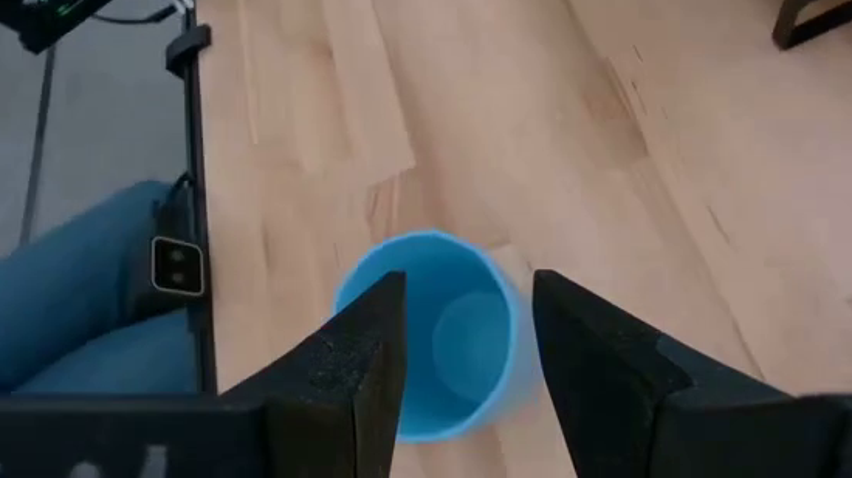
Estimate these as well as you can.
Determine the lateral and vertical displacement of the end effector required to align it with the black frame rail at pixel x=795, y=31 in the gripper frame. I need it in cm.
18.7 cm right, 4.9 cm up

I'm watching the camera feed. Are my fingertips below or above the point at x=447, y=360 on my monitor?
above

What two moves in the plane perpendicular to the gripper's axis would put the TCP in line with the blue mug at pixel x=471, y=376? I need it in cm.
1.3 cm right, 13.6 cm down

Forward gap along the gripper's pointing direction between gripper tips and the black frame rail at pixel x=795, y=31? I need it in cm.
18.9 cm

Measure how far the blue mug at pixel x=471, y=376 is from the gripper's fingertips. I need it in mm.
193 mm

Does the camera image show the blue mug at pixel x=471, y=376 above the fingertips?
no

